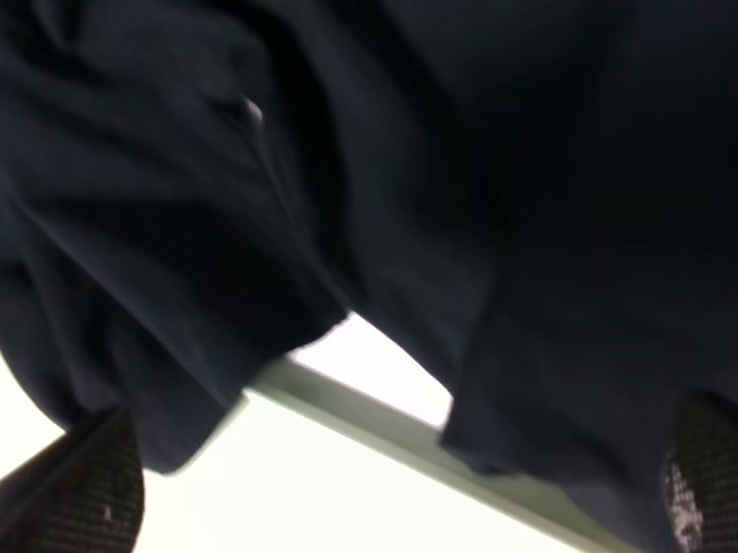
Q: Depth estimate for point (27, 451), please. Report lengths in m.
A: ~0.268 metres
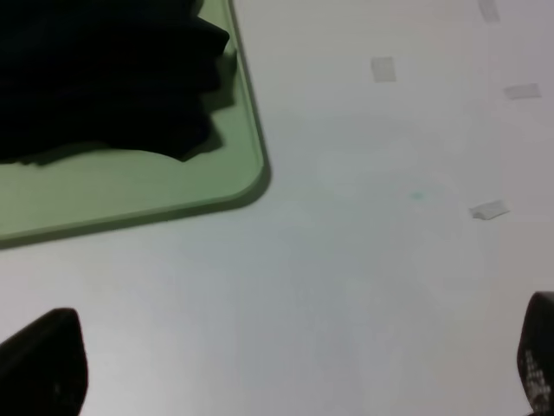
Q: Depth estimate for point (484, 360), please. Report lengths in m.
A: ~0.336 metres
